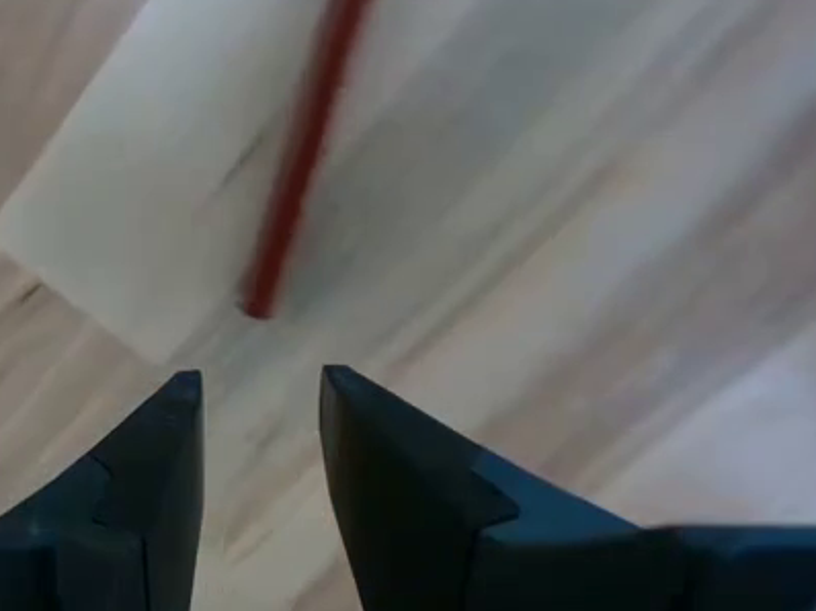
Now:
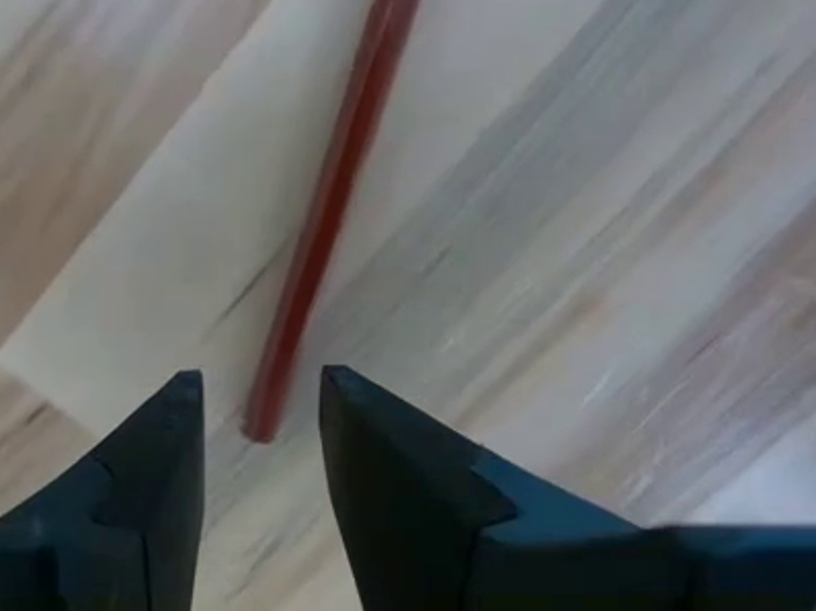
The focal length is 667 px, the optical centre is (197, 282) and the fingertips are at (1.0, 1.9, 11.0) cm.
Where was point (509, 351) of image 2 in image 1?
[528, 219]
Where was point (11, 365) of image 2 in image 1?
[1, 242]
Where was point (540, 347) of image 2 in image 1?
[560, 216]
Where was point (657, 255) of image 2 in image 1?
[681, 122]
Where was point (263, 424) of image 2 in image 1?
[262, 301]
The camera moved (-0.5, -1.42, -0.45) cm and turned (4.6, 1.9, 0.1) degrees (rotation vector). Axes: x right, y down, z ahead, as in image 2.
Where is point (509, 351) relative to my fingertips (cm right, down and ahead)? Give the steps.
Match in image 1: (528, 219)
Lens distortion: small
Corrected for the turn = (528, 219) rotated by (-4.6, -1.9, -0.1) degrees = (499, 273)
Disparity in y = 273 - 351 = -78 px
Pixels from centre = 273 - 282 = -9 px
Depth = (focal length · move down - pixels from centre · move ahead) / disparity = (667 · (-1.42) - (-9) · (-0.45)) / (-78) = (-947.14 - 4.05) / (-78) = -951.19 / (-78) = 12.2 cm
Right of the camera = (x - centre x) · depth / focal length = (509 - 197) · 12.2 / 667 = 5.7 cm
Down from the camera = (y - centre y) · depth / focal length = (351 - 282) · 12.2 / 667 = 1.3 cm
From the fingertips = (right, down, depth) - fingertips = (5.7, 1.3, 12.2) - (1.0, 1.9, 11.0) = (4.7, -0.6, 1.2) cm
Is that point where the fingertips would close? maybe
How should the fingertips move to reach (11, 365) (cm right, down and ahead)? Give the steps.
Match in image 1: (1, 242)
Lens distortion: small
Corrected for the turn = (1, 242) rotated by (-4.6, -1.9, -0.1) degrees = (-23, 296)
Disparity in y = 296 - 365 = -69 px
Pixels from centre = 296 - 282 = 14 px
Depth = (focal length · move down - pixels from centre · move ahead) / disparity = (667 · (-1.42) - 14 · (-0.45)) / (-69) = (-947.14 - (-6.3)) / (-69) = -940.84 / (-69) = 13.6 cm
Right of the camera = (x - centre x) · depth / focal length = (11 - 197) · 13.6 / 667 = -3.8 cm
Down from the camera = (y - centre y) · depth / focal length = (365 - 282) · 13.6 / 667 = 1.7 cm
From the fingertips = (right, down, depth) - fingertips = (-3.8, 1.7, 13.6) - (1.0, 1.9, 11.0) = (-4.8, -0.2, 2.6) cm
Is that point where the fingertips would close? no
